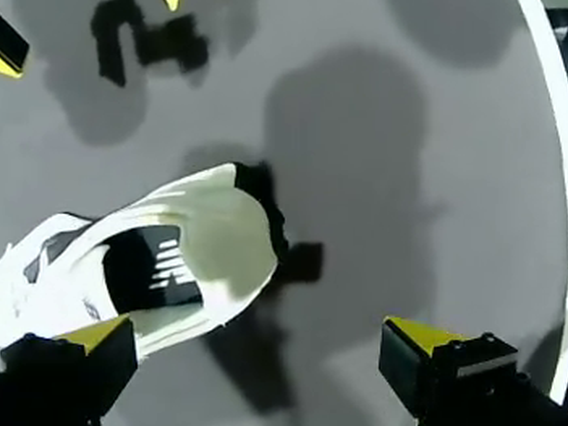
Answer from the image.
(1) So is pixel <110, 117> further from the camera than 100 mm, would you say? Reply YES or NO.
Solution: YES
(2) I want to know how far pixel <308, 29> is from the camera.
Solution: ~229 mm
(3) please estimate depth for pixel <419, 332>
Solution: ~87 mm
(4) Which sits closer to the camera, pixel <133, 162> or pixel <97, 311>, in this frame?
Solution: Pixel <97, 311>
